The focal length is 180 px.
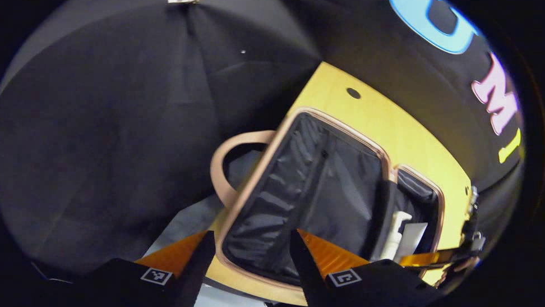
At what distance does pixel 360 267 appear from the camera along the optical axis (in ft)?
0.229

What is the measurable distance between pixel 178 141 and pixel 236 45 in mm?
373

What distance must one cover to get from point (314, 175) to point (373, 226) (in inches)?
6.06

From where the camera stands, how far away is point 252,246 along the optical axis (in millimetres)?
195

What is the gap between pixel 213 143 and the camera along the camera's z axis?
0.614 m

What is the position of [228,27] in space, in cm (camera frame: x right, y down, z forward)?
(-11.2, -39.4, 37.4)

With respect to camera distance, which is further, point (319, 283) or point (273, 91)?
point (273, 91)

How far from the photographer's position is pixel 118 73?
0.242 meters

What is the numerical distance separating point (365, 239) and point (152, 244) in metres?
1.039

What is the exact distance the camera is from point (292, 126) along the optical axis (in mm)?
285

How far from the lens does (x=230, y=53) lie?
456mm

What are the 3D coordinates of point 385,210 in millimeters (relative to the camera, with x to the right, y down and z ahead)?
(201, 112, 259)

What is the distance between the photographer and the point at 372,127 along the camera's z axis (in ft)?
1.482

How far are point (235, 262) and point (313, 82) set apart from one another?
506 millimetres

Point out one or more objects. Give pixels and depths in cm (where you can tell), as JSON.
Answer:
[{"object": "yellow suitcase", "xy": [389, 121], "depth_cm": 48.8}, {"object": "tan handle", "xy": [220, 153], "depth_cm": 26.1}, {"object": "white pump bottle", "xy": [395, 233]}]

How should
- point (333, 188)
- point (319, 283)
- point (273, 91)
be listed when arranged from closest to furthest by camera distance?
point (319, 283)
point (333, 188)
point (273, 91)

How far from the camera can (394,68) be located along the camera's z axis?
1.360 feet

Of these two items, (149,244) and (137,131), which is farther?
(149,244)
